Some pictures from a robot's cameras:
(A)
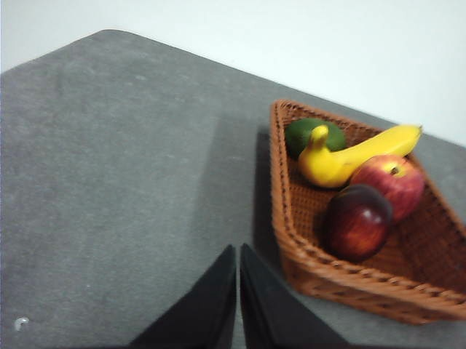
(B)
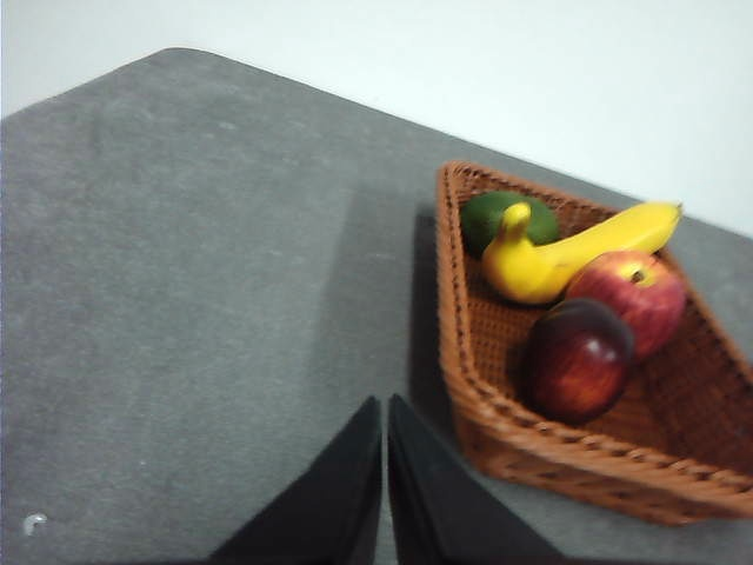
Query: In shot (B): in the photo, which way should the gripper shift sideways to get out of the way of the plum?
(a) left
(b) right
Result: (a) left
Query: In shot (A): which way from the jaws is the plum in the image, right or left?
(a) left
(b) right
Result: (b) right
